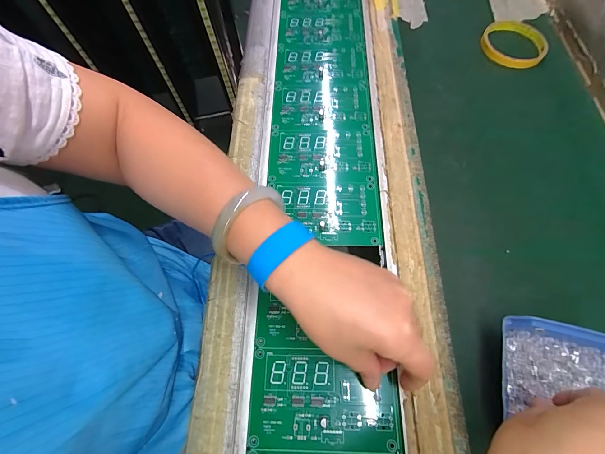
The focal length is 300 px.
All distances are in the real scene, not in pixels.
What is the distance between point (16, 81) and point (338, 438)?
33.4 centimetres

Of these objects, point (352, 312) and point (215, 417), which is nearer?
point (352, 312)

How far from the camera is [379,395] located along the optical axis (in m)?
0.249

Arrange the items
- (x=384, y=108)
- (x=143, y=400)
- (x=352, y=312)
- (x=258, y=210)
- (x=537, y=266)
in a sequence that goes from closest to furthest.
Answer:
(x=352, y=312) < (x=258, y=210) < (x=143, y=400) < (x=537, y=266) < (x=384, y=108)

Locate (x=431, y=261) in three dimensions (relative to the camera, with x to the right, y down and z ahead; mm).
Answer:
(123, 34, 286)

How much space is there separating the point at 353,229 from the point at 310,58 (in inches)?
10.66

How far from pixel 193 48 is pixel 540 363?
117.9cm

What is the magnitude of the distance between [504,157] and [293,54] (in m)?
0.307

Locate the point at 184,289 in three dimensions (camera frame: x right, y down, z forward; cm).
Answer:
(-15.1, 8.1, 38.0)

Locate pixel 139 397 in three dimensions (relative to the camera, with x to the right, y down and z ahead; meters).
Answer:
(-0.137, 0.143, 0.247)

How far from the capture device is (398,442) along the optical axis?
0.237 metres

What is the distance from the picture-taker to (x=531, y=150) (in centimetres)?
33.4

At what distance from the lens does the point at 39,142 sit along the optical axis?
0.208 meters

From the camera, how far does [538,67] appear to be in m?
0.401

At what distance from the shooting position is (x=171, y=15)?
3.049ft

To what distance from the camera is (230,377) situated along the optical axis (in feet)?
0.818

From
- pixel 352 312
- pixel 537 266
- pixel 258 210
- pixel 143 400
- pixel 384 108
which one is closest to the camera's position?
pixel 352 312

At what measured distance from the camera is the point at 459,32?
0.433 metres

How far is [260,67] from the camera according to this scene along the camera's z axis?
0.410m

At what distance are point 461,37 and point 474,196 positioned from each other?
0.262m

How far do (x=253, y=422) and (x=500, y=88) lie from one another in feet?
1.530

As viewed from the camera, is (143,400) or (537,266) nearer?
(143,400)
